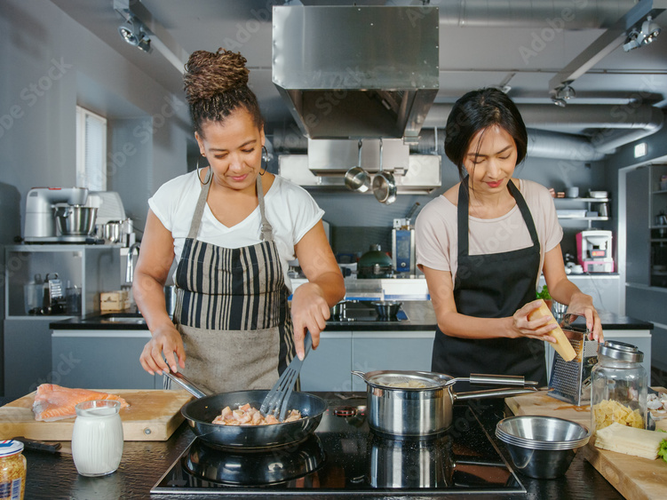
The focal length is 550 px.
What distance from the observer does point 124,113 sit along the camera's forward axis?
602cm

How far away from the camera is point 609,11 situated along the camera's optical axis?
12.2ft

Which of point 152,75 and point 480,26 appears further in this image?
point 152,75

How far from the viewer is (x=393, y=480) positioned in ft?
3.46

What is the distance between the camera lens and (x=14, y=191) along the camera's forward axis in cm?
400

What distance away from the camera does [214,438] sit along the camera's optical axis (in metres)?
1.16

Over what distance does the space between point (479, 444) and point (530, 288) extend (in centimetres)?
95

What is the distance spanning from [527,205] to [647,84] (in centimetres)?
557

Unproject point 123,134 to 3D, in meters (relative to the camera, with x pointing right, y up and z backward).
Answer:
(-2.30, 1.27, -6.22)

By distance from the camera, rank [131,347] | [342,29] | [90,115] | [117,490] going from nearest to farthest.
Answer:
1. [117,490]
2. [342,29]
3. [131,347]
4. [90,115]

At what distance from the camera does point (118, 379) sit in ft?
11.2

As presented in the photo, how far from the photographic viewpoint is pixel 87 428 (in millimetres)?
1117

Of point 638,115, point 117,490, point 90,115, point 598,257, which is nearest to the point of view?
point 117,490

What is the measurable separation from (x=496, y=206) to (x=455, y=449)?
1.08 m

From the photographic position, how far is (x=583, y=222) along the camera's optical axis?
30.3 feet

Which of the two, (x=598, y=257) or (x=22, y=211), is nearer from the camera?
(x=22, y=211)

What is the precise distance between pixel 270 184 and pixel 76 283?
2878 millimetres

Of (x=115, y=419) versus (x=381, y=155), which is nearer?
(x=115, y=419)

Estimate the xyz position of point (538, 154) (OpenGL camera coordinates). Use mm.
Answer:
(3143, 1468, -8304)

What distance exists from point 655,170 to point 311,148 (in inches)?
172

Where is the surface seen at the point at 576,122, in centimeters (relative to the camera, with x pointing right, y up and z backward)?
(313, 164, -695)

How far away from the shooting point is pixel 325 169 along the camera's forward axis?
6.23 m

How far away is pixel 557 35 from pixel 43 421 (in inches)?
199
